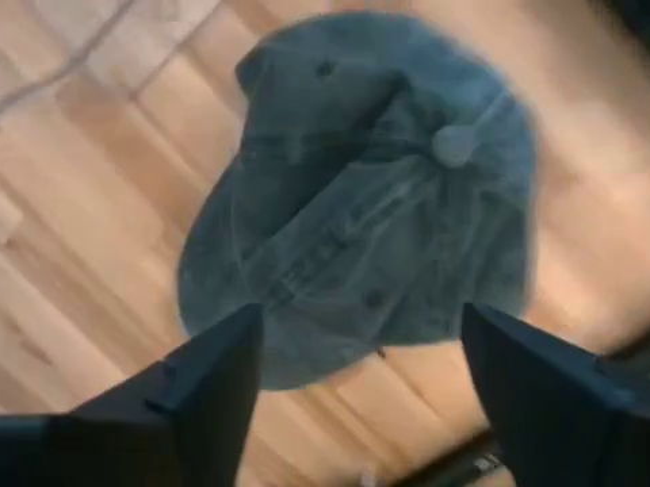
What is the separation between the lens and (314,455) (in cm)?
34.7

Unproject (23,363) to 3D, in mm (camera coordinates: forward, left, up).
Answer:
(379, 261, -104)

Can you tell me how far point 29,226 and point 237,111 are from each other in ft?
0.64

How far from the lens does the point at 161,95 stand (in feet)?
0.96

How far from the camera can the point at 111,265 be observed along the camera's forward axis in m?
0.34

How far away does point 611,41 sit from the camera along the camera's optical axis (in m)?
0.23

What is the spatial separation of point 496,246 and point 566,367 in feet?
0.40

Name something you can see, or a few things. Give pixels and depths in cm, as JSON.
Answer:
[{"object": "green cap", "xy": [362, 203], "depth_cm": 18.4}]

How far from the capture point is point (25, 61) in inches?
12.01

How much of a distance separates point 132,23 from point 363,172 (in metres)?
0.20

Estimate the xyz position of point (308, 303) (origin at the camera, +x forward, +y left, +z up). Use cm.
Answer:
(21.5, 0.8, -2.9)

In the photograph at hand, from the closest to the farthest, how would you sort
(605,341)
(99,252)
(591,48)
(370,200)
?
(370,200) < (591,48) < (605,341) < (99,252)

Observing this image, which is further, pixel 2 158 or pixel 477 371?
pixel 2 158

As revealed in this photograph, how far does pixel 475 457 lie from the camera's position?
0.31m

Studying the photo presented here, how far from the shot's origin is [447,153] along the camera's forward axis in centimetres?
17.3

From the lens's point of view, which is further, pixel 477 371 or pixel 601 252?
pixel 601 252

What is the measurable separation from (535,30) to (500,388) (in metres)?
0.23

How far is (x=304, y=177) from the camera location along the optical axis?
0.659 feet
